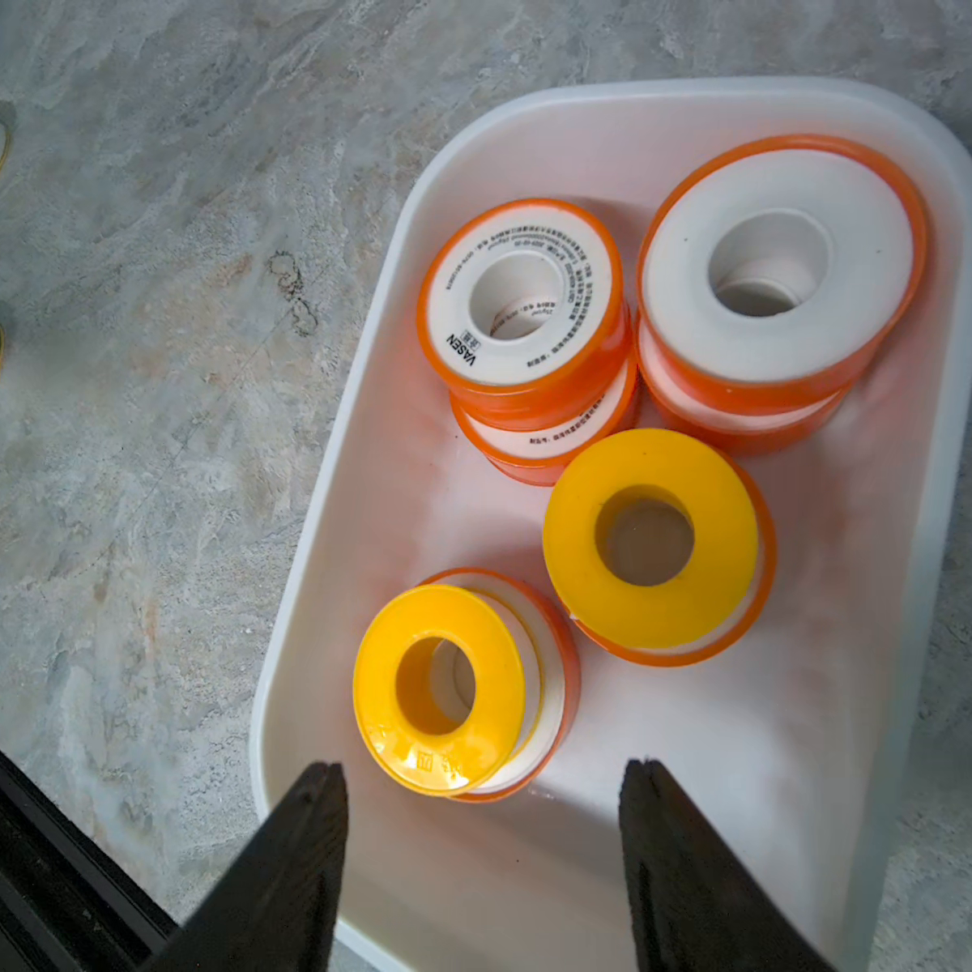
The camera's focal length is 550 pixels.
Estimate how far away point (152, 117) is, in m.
0.359
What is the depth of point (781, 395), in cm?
15.2
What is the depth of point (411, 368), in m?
0.199
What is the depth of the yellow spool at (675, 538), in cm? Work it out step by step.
Actual span ≈ 5.7 cm
Edges: (556, 592), (753, 504)
Span in pixels = sqrt((753 - 556)^2 + (592 - 504)^2) = 216 px
Depth = focal length * actual span / span in pixels = 550 * 5.7 / 216 = 14.5 cm
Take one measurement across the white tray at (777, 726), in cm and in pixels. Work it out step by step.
Actual span ≈ 16.1 cm
Edges: (320, 473), (937, 581)
Span in pixels = sqrt((937 - 320)^2 + (581 - 473)^2) = 626 px
